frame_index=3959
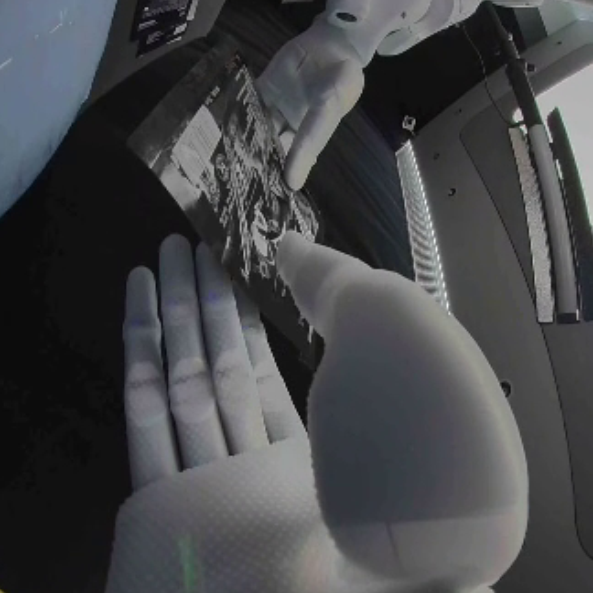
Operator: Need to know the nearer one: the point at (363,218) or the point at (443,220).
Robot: point at (363,218)
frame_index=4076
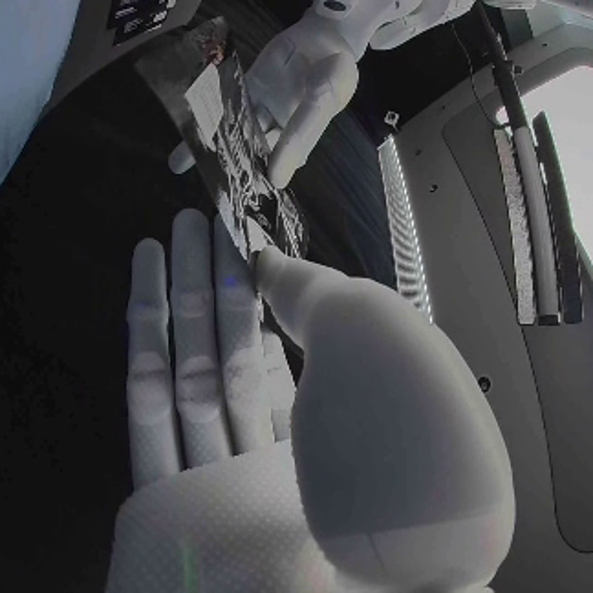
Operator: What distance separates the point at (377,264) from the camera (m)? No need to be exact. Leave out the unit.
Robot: 1.6
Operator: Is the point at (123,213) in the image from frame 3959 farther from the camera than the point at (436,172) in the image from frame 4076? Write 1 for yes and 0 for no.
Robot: 0
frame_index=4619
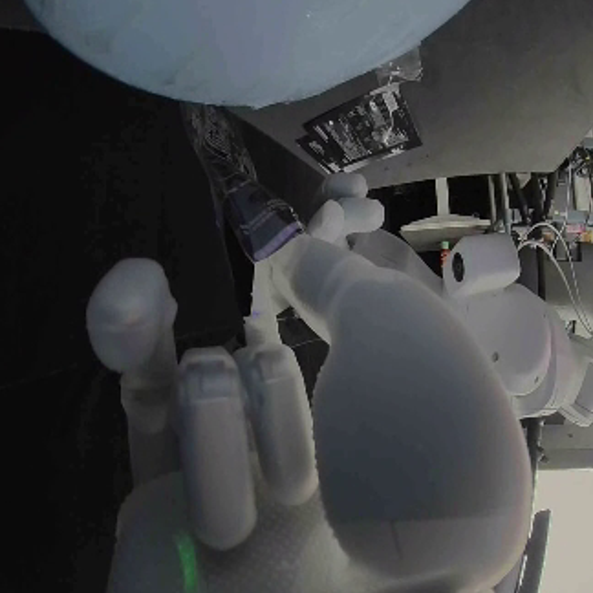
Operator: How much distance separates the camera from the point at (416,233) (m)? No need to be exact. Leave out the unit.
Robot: 1.5
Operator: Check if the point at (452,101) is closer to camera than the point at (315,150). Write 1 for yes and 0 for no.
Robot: 1
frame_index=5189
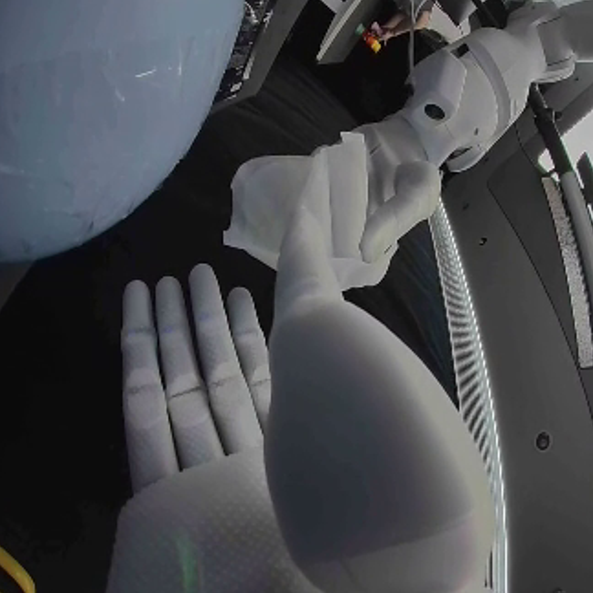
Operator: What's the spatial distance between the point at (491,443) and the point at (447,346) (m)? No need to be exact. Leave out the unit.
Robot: 0.6
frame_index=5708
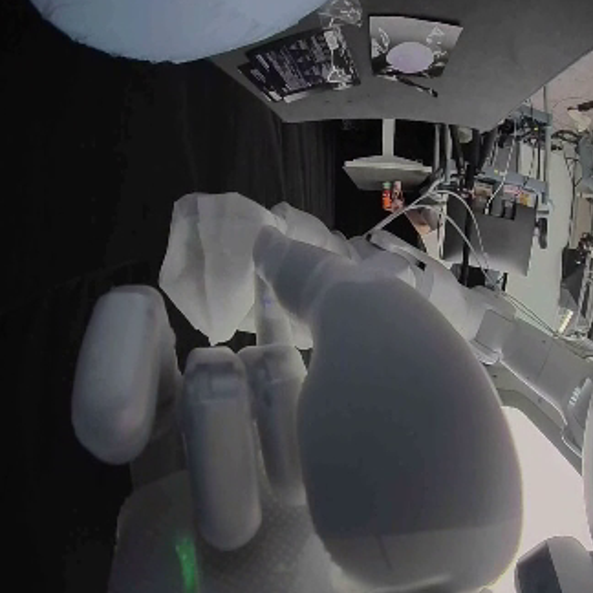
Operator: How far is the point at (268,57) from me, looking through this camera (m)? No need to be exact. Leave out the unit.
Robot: 0.4
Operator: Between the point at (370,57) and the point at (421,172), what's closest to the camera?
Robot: point at (370,57)
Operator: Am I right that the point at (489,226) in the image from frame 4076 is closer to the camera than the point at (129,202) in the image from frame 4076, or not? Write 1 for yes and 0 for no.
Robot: 0
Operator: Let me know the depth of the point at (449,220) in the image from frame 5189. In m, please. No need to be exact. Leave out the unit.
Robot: 2.2
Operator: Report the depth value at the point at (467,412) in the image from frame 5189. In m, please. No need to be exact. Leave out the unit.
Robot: 1.1
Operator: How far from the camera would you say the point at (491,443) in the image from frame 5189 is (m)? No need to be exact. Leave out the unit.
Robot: 1.0
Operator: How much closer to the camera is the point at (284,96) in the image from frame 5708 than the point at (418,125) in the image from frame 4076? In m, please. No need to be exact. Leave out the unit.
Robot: 1.8
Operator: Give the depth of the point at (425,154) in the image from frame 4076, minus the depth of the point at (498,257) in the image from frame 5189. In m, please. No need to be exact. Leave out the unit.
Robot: 0.6
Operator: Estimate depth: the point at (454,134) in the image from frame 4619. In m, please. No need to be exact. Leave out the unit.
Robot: 0.4
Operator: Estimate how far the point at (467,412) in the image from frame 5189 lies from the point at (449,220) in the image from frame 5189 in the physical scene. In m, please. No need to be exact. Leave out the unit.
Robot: 1.7
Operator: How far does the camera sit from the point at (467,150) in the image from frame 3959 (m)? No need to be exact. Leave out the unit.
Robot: 1.8
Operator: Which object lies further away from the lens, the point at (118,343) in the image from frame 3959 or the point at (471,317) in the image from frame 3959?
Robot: point at (471,317) in the image from frame 3959
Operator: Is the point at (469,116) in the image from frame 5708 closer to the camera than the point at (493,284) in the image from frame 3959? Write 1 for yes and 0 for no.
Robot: 1
